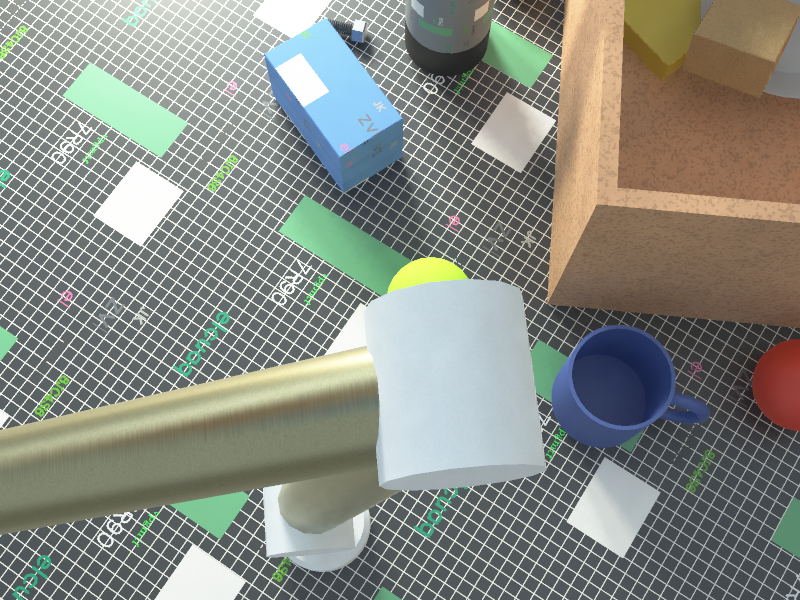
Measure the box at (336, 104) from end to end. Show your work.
Physical size ≈ 13.2 cm
Opposite edges: (289, 39), (382, 168)
Size in pixels = sqrt((382 - 289)^2 + (168 - 39)^2) = 159 px
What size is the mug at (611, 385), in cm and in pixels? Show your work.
Physical size ≈ 9.9 cm
Opposite edges: (552, 401), (673, 369)
Size in pixels = sqrt((673 - 552)^2 + (401 - 369)^2) = 125 px
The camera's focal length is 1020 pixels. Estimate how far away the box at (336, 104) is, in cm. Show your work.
Distance from the camera = focal length * physical size / size in pixels = 1020 * 13.2 / 159 = 84.7 cm
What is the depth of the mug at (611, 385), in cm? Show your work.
Distance from the camera = focal length * physical size / size in pixels = 1020 * 9.9 / 125 = 80.8 cm
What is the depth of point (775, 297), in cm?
78.0
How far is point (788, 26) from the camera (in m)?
0.826
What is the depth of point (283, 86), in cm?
84.4
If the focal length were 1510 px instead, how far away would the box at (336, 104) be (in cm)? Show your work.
Distance from the camera = focal length * physical size / size in pixels = 1510 * 13.2 / 159 = 125.4 cm
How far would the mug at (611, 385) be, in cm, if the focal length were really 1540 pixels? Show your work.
Distance from the camera = focal length * physical size / size in pixels = 1540 * 9.9 / 125 = 122.0 cm
